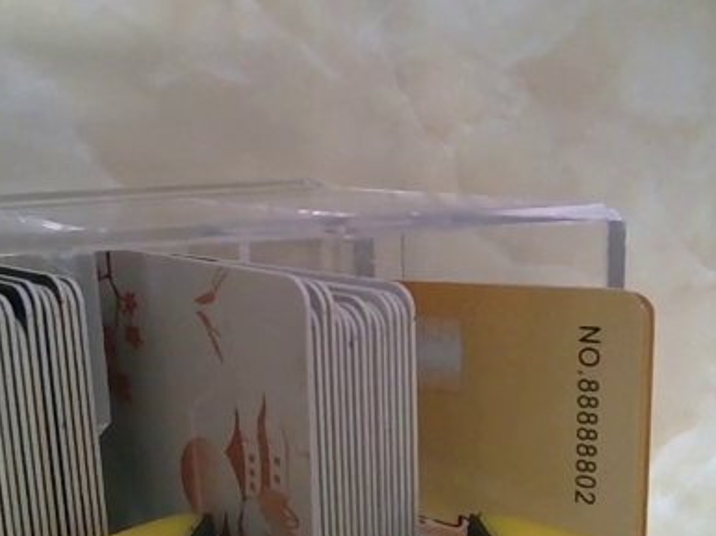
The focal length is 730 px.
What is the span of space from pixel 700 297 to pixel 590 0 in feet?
0.26

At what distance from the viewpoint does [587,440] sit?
10.7 cm

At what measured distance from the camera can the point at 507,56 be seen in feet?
0.51

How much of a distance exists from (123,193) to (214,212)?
1.7cm

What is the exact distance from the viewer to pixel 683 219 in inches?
7.05

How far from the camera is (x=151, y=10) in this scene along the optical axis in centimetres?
13.1

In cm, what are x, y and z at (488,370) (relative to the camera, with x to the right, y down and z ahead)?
(2.1, 1.6, 11.7)

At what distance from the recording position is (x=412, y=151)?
0.499ft

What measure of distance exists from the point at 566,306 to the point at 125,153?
82mm

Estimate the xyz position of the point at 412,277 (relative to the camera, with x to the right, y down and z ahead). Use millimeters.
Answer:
(12, 2, 156)

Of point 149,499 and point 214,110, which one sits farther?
point 214,110

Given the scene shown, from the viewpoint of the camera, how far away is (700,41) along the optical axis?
0.17 m

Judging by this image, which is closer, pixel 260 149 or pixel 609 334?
pixel 609 334

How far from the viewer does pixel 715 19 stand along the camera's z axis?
17.4 cm

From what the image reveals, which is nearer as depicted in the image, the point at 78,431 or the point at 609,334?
the point at 78,431

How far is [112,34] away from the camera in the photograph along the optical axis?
0.13m

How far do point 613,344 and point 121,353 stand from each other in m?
0.07
